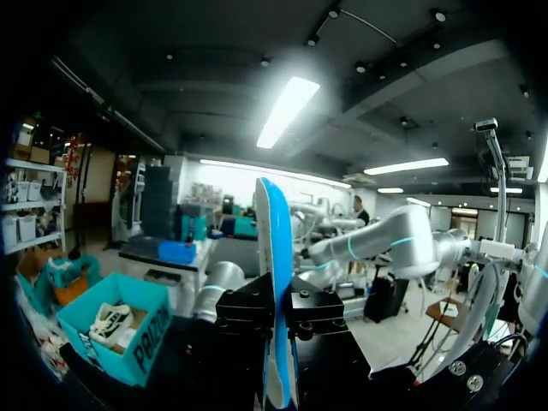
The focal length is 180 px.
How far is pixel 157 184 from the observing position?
1.456 m

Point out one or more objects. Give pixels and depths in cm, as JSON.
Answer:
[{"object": "insole", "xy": [274, 258], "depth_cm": 9.5}]

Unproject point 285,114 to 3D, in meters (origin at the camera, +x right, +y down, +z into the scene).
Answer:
(0.086, -1.209, 2.058)

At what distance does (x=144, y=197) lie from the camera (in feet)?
4.689

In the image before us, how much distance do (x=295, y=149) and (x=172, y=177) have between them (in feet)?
9.816

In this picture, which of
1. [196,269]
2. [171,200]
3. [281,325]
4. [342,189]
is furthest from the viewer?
[342,189]

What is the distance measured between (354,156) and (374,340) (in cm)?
411.8

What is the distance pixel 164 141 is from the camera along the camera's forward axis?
3.720m

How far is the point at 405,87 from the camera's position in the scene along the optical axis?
1234 millimetres

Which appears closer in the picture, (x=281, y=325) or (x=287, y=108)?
(x=281, y=325)

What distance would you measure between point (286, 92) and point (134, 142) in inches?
170.08

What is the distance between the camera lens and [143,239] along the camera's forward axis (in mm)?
1276

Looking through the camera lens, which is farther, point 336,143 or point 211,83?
point 336,143

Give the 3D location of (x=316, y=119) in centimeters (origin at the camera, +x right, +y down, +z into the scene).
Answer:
(66.5, -160.6, 287.3)

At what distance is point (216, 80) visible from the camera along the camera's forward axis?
6.820 ft

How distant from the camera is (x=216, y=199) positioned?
186.99 inches

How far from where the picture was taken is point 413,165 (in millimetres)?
2732

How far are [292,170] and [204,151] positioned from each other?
2.537 metres
